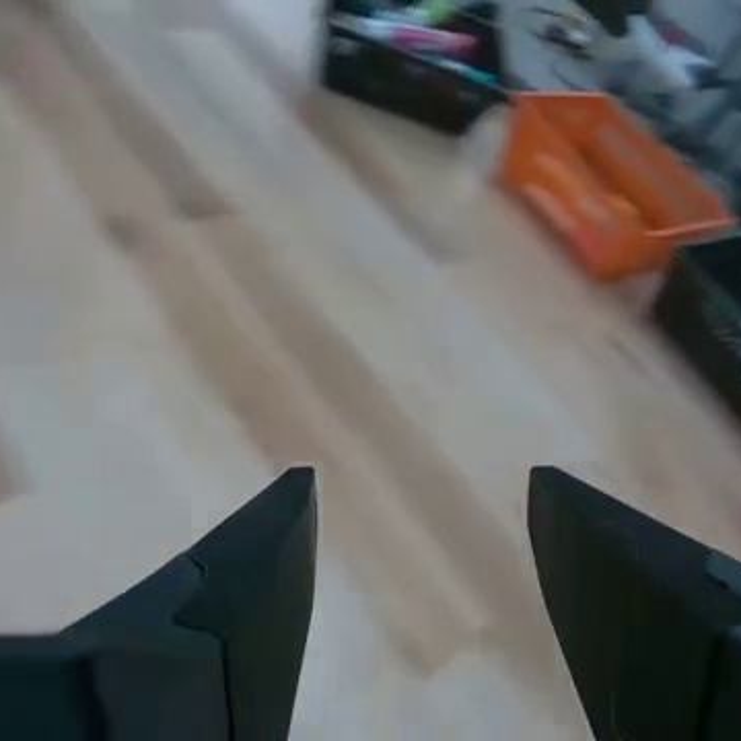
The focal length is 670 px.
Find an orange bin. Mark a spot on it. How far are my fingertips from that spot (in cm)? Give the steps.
Where the fingertips would meet: pixel (424, 487), depth ≈ 10.9 cm
Orange bin: pixel (569, 165), depth ≈ 46.1 cm
Forward = object depth − fingertip depth = 46.1 − 10.9 = 35.2 cm
Right of the fingertips ≈ 13.4 cm
Down from the fingertips ≈ -16.2 cm
Straight-line distance = √(forward² + right² + down²) = √(35.2² + 13.4² + (-16.2)²) = 41.0 cm
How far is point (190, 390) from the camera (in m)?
0.31
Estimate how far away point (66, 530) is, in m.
0.25
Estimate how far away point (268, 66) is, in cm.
50.7
